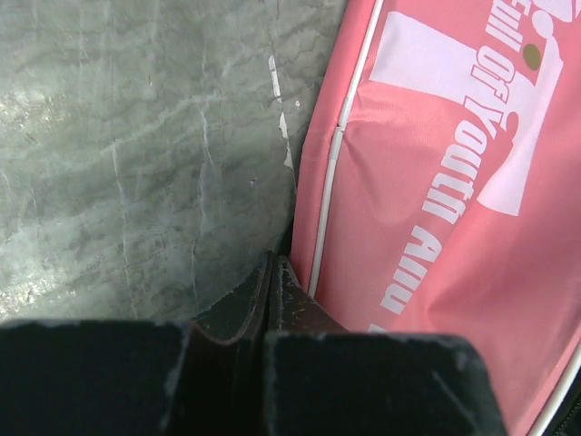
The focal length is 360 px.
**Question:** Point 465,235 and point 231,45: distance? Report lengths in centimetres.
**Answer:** 12

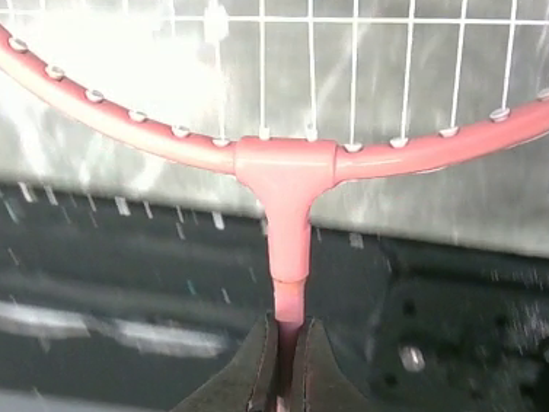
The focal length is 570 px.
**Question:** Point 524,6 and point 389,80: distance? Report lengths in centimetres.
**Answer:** 5

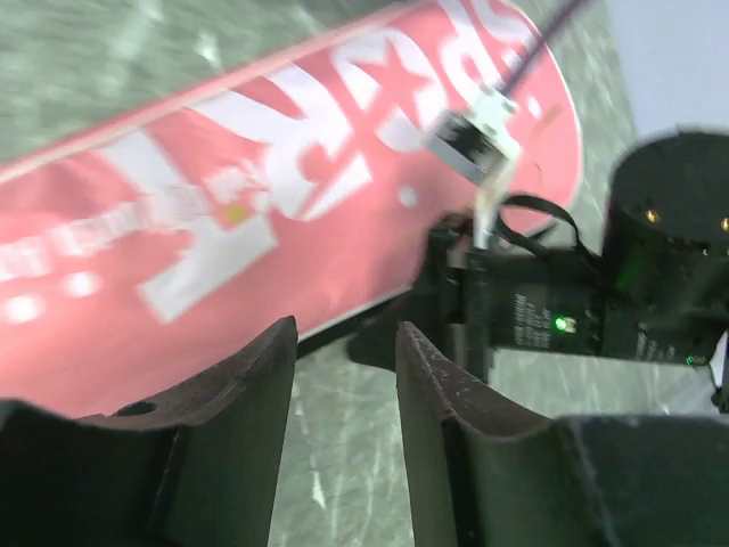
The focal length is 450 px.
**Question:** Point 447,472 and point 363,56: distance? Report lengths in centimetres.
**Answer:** 34

